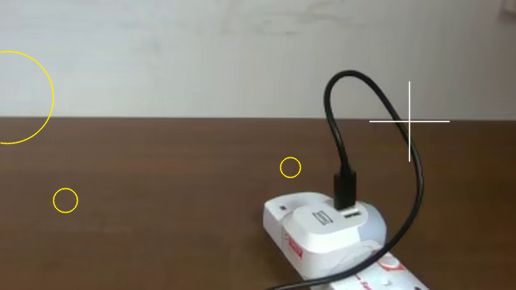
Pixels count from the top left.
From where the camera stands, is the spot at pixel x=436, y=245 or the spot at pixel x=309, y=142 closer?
The spot at pixel x=436, y=245 and the spot at pixel x=309, y=142 differ in depth, and the closer of them is the spot at pixel x=436, y=245.
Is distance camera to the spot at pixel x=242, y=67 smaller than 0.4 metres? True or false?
False
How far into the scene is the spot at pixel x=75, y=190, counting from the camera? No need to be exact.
Looking through the camera, the spot at pixel x=75, y=190 is about 0.46 metres away.
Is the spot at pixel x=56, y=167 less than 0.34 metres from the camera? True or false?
False
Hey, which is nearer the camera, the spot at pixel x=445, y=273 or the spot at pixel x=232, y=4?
Depth-wise, of the spot at pixel x=445, y=273 and the spot at pixel x=232, y=4, the nearer is the spot at pixel x=445, y=273.
